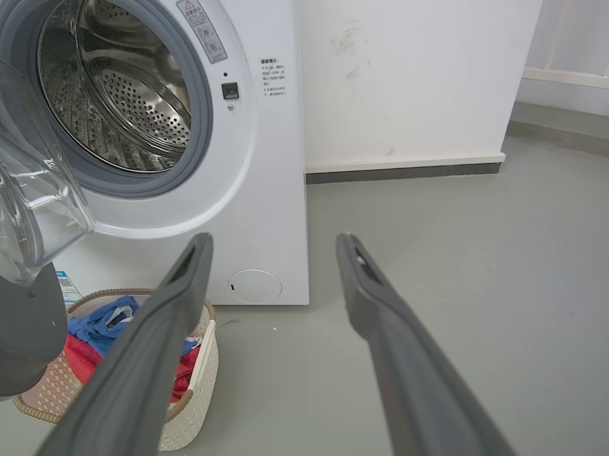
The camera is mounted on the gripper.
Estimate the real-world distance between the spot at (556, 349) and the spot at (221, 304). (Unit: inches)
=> The distance is about 26.3 inches.
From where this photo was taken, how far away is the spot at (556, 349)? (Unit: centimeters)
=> That's 63.0 centimeters.
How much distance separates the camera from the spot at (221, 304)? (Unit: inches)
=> I'd estimate 27.2 inches.
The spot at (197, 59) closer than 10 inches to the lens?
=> No
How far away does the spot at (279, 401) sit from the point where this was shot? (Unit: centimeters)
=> Roughly 56.0 centimeters from the viewpoint.
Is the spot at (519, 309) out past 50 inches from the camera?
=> No
